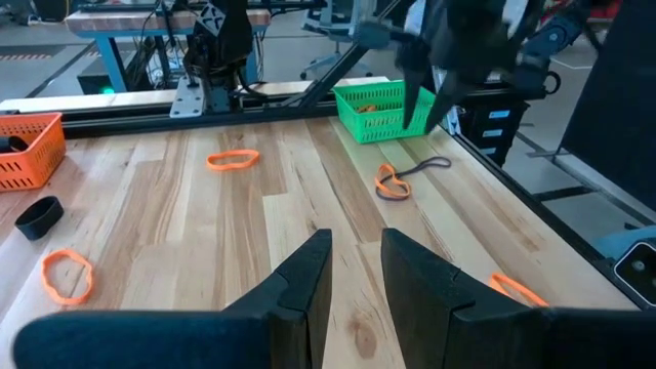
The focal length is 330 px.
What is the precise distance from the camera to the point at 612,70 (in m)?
1.79

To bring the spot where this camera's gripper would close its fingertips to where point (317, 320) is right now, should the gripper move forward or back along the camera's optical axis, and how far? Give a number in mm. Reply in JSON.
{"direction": "back", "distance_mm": 43}

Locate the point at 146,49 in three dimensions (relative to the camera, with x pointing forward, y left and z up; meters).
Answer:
(2.182, 1.220, 0.912)

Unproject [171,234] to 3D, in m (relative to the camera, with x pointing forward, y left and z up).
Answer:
(0.356, 0.170, -0.051)

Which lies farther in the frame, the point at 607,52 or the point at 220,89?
the point at 607,52

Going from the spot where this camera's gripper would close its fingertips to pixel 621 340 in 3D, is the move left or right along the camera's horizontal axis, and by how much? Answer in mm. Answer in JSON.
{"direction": "right", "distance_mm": 22}

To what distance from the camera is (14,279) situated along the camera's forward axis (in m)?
0.30

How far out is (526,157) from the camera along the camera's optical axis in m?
2.09

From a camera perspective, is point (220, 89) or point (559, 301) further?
point (220, 89)

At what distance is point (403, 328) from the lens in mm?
84

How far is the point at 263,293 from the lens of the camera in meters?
0.06

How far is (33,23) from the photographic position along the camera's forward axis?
182.89 inches

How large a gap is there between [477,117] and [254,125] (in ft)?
1.43

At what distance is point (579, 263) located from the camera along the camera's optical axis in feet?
1.09

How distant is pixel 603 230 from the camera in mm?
1583

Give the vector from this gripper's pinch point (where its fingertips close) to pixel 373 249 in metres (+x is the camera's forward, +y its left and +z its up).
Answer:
(0.235, -0.035, -0.046)

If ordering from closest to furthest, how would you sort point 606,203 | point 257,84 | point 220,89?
1. point 220,89
2. point 257,84
3. point 606,203

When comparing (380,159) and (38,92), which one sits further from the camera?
(38,92)

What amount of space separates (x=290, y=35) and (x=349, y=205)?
402.3cm

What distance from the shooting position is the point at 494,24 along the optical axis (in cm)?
26.2

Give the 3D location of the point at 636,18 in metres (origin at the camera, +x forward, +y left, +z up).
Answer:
(1.656, -1.536, 0.845)

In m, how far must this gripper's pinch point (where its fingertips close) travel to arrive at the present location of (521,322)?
0.07

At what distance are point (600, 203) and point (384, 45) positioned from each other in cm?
201.5

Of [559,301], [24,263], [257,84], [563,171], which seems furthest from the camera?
[563,171]

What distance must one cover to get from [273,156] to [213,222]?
149mm

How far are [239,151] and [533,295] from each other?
0.40 m

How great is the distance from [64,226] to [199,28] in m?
0.31
